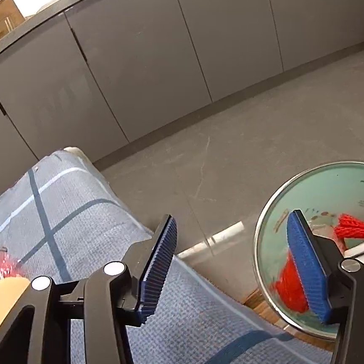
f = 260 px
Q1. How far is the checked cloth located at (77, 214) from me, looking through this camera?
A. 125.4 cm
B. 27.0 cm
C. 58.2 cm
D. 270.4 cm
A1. B.

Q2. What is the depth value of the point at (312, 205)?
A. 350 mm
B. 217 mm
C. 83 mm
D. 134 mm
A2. A.

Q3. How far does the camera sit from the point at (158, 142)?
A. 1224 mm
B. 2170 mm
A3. A.

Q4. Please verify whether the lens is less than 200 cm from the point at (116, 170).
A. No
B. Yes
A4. B.

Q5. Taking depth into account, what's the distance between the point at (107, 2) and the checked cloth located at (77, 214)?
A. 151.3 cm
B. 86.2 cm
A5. B.

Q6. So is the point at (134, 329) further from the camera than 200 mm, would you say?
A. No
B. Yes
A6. A.

